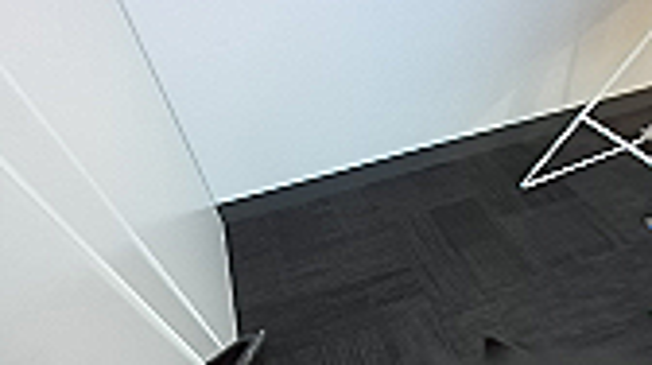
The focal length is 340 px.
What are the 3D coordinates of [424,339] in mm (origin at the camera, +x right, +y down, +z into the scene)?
(286, 408, 893)

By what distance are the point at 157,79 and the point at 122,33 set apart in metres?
0.146

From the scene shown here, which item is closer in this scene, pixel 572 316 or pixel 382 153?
pixel 572 316

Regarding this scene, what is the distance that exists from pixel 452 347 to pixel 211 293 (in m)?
0.640

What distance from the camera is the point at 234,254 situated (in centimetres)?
113.3

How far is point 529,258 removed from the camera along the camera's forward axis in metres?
1.011

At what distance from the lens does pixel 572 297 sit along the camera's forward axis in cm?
91.4

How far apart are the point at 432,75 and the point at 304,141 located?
1.518 ft

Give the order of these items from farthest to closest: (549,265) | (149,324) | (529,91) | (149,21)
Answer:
(529,91) > (549,265) > (149,21) > (149,324)

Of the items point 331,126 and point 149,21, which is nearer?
point 149,21

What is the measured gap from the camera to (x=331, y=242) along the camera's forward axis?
1.128 m

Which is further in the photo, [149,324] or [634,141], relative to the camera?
[634,141]

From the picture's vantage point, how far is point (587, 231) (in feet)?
3.424

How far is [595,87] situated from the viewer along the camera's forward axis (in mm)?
1271

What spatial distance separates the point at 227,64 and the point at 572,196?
1191mm

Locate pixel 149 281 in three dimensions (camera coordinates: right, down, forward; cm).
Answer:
(-29.3, 16.8, 59.2)

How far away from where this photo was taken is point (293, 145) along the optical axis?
1.131m

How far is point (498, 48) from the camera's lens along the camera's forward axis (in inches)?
42.27

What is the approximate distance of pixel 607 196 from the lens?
1127 mm

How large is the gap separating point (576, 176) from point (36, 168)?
1.486 metres

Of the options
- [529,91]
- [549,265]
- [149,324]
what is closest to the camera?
[149,324]

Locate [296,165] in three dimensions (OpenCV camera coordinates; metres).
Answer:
(-0.069, -0.072, 1.188)

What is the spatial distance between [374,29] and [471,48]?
33.9cm
